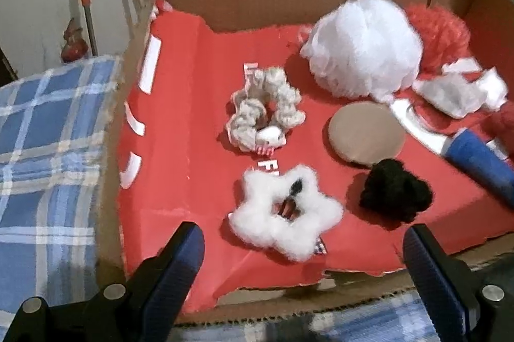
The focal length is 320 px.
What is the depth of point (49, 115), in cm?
22.6
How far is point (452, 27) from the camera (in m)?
0.239
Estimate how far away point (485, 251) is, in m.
0.148
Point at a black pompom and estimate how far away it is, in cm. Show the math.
Pixel: (394, 193)
Endpoints: (388, 217), (406, 171)
Size in the image = sqrt((406 - 388)**2 + (217 - 171)**2) = 49 px
Real size ~ 2.8 cm
Distance = focal length * real size / size in the image = 320 * 2.8 / 49 = 18.3 cm
